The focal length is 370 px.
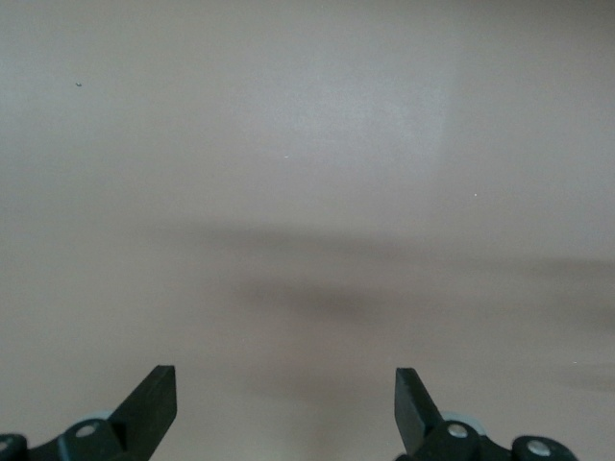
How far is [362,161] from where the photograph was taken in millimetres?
514

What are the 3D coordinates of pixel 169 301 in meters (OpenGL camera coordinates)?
(-0.214, -0.101, -0.565)

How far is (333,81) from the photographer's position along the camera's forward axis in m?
0.495

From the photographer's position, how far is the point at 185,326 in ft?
1.876

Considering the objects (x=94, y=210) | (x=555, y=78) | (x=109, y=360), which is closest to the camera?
(x=555, y=78)

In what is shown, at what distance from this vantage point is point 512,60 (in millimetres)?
482

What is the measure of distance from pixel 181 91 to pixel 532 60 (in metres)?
0.468

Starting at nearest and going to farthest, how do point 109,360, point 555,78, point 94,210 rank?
point 555,78
point 94,210
point 109,360

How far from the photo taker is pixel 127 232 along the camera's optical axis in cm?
54.6

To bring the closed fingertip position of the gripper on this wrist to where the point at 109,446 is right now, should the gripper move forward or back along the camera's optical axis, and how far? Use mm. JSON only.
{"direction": "back", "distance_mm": 65}

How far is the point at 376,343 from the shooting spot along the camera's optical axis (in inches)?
22.30

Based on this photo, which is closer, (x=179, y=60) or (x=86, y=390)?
(x=179, y=60)

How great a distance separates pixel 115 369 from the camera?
59.0 cm

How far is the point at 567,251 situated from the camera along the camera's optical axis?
52.9 cm

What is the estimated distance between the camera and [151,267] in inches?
21.85

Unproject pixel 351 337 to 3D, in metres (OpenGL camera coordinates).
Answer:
(0.062, -0.157, -0.566)

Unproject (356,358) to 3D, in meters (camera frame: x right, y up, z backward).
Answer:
(0.070, -0.191, -0.573)

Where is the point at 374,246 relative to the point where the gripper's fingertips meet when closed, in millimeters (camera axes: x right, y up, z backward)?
(102, 45, -373)

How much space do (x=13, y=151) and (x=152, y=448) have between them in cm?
57.5

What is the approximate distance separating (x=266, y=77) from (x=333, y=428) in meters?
0.543

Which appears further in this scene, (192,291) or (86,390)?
(86,390)

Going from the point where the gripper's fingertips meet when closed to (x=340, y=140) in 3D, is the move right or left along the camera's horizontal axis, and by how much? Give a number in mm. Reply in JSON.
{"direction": "right", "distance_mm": 52}

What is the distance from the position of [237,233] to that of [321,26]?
30.1 centimetres

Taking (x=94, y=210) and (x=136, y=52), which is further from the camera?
(x=94, y=210)

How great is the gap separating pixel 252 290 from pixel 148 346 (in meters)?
0.192

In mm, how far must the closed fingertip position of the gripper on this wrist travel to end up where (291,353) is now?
428

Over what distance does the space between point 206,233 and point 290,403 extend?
0.301 metres
